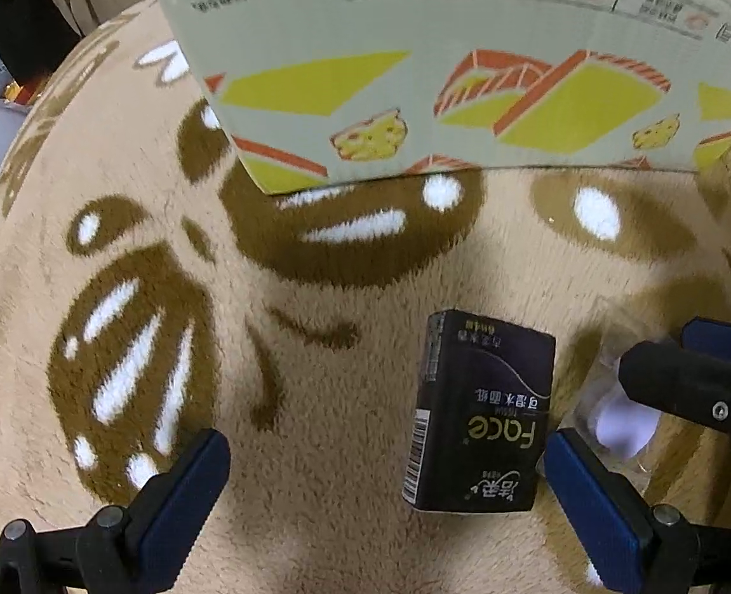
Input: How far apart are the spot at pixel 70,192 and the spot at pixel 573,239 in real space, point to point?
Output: 27.4 centimetres.
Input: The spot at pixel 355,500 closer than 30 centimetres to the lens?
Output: Yes.
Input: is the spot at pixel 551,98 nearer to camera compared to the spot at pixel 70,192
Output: Yes.
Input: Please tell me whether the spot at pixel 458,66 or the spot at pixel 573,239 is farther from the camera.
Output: The spot at pixel 573,239.
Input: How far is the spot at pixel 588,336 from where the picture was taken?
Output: 13.9 centimetres.
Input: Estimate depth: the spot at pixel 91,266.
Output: 16.5 centimetres.
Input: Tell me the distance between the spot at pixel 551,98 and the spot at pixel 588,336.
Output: 9.3 centimetres.
